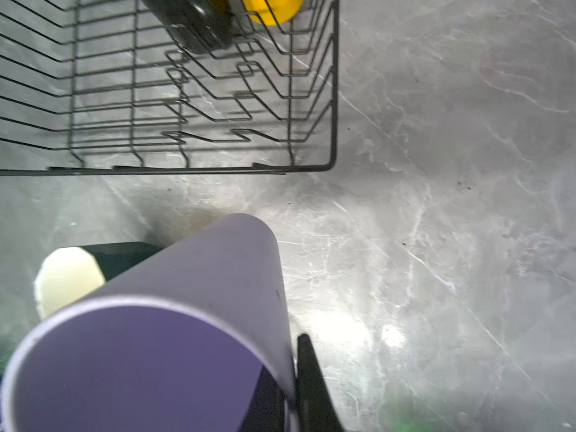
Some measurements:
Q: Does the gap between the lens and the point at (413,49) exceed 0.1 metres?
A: Yep
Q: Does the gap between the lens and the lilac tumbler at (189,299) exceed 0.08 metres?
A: Nope
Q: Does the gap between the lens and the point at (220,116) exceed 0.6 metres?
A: Nope
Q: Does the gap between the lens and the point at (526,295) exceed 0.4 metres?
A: Nope
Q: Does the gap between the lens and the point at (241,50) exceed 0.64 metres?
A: Nope
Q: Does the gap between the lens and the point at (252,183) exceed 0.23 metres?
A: Yep
